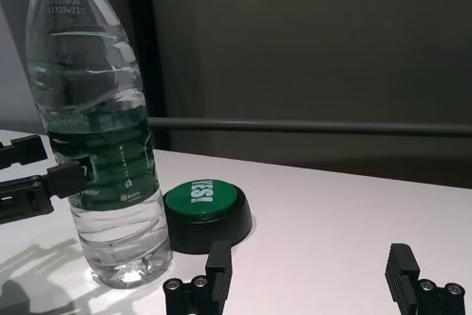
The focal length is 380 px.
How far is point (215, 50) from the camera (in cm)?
86.5
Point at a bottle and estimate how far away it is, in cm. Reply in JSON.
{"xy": [84, 69], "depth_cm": 21.0}
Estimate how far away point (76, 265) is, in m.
0.306
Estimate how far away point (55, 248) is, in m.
0.325
